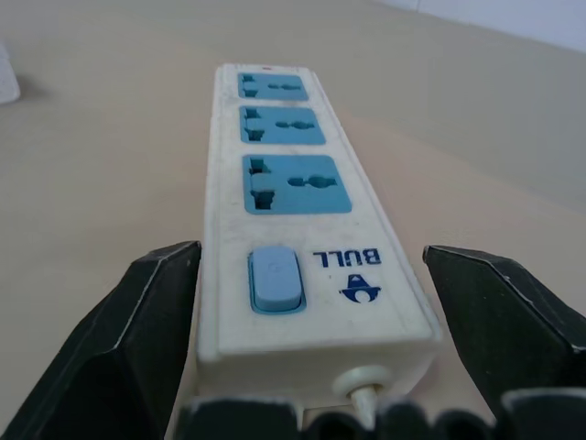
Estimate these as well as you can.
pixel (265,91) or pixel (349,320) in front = pixel (349,320)
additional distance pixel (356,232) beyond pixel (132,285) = 3.6 cm
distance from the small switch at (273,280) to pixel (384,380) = 3.8 cm
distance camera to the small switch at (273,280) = 8.8 cm
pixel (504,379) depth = 7.1 cm
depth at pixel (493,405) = 7.5 cm
